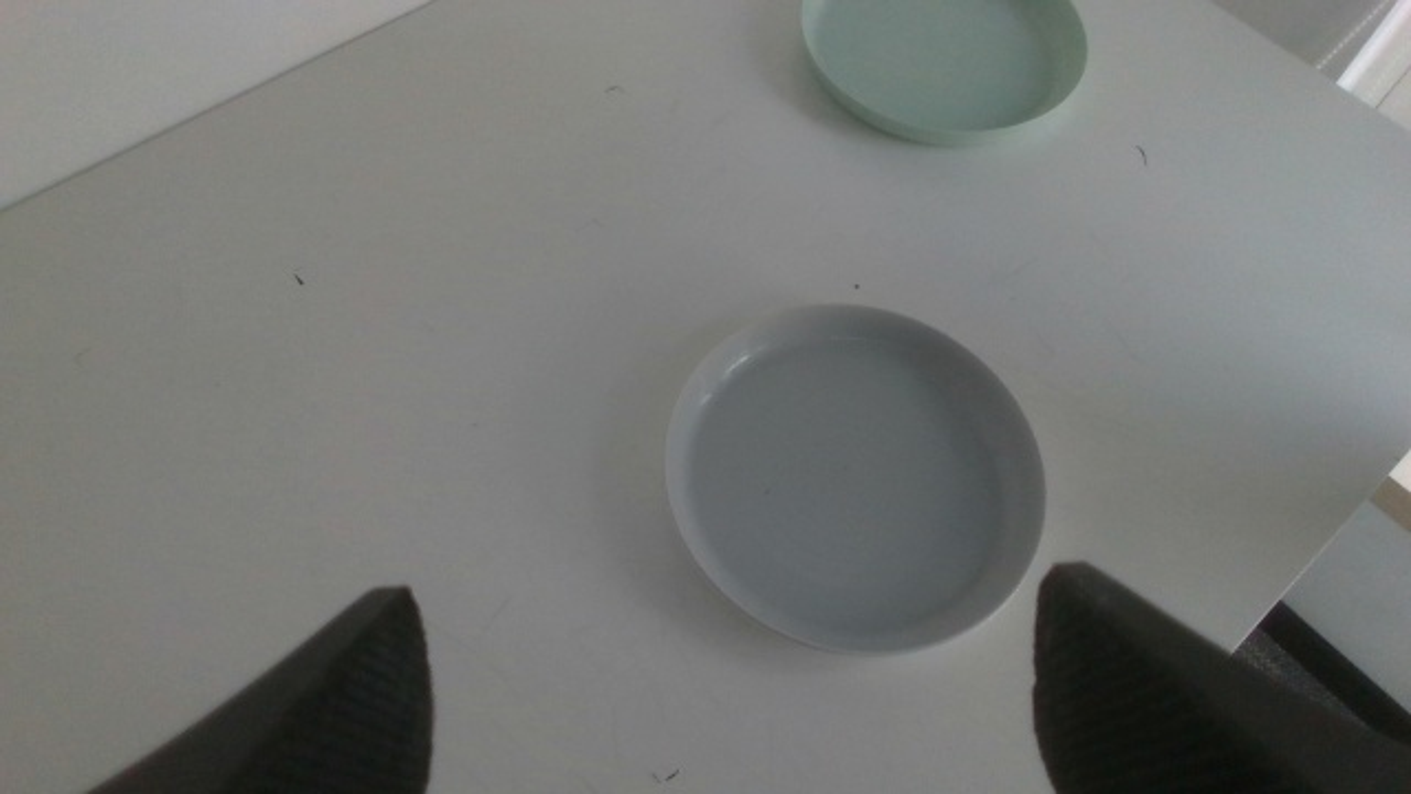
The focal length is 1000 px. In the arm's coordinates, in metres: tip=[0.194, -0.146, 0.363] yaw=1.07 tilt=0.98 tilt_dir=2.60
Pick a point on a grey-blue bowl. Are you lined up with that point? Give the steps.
Grey-blue bowl: at (858, 473)
Spot straight below the gripper: below the image
Offset right in the image ~ 0.088 m
Offset up in the image ~ 0.210 m
Image right, in the arm's axes = (cos(yaw), sin(yaw)) = (cos(1.07), sin(1.07)) = (0.480, 0.877)
Image up, in the arm's axes = (-sin(yaw), cos(yaw)) = (-0.877, 0.480)
Move = offset right * image right + offset up * image up = 0.088 * (0.480, 0.877) + 0.210 * (-0.877, 0.480) = (-0.142, 0.178) m
Goal = tip + move = (0.194, -0.146) + (-0.142, 0.178) = (0.052, 0.032) m
Length of the move = sqrt((-0.142)**2 + 0.178**2) = 0.228 m
Lined up (within 0.02 m)? 0.228 >= 0.02, so no
